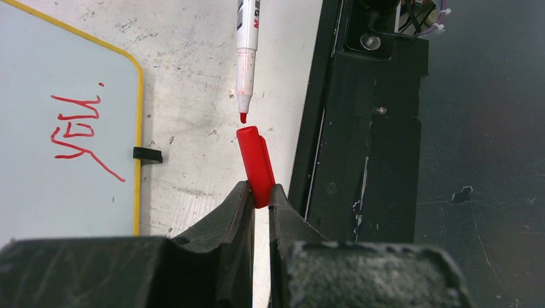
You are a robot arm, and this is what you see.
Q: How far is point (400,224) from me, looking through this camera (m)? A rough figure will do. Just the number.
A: 0.34
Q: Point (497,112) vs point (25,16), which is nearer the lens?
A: point (25,16)
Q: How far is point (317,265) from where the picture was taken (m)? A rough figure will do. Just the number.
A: 0.03
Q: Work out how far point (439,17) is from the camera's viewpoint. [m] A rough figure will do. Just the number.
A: 0.42
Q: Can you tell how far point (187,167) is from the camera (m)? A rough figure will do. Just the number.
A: 0.34
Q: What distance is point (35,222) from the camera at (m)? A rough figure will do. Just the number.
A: 0.23
